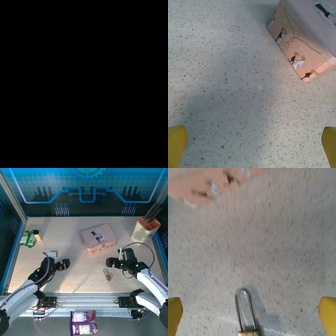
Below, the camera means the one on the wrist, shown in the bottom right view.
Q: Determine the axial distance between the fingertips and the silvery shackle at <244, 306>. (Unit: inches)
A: 2.8 inches
